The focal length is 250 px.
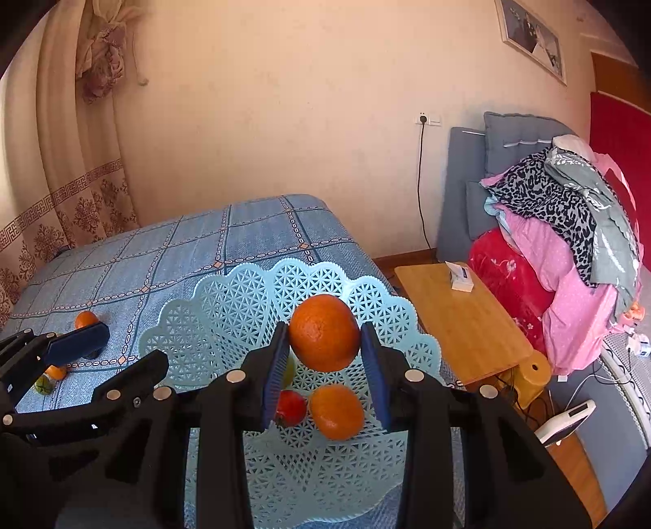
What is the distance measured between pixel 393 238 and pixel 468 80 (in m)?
1.116

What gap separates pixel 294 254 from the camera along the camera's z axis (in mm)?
347

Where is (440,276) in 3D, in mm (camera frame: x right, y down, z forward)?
(506, 40, 986)

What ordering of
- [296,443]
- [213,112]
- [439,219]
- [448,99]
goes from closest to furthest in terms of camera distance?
[296,443], [213,112], [448,99], [439,219]

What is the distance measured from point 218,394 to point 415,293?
0.945 m

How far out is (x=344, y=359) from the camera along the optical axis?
110 millimetres

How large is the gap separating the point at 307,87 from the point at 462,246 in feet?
3.858

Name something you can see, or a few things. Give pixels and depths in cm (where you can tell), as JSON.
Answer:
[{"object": "orange", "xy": [337, 411], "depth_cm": 13.7}, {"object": "curtain", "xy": [61, 163]}, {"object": "white box", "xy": [462, 277], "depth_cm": 90.8}, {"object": "red tomato", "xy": [291, 407], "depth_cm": 14.9}, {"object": "low wooden side table", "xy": [460, 326], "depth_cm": 76.5}, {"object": "pale blue lattice basket", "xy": [228, 293], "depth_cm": 22.3}]

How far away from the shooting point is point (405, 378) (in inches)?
2.92

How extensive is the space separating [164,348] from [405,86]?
1372 mm

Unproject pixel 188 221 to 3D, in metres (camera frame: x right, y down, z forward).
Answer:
(-0.303, -0.102, 0.500)

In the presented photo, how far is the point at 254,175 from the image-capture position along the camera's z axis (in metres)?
1.079

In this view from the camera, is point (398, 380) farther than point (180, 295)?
No

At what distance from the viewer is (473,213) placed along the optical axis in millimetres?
1148

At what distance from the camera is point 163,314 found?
0.572ft

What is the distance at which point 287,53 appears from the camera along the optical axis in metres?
0.794

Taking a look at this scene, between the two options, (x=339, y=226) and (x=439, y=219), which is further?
(x=439, y=219)

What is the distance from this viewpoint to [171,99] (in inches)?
30.41
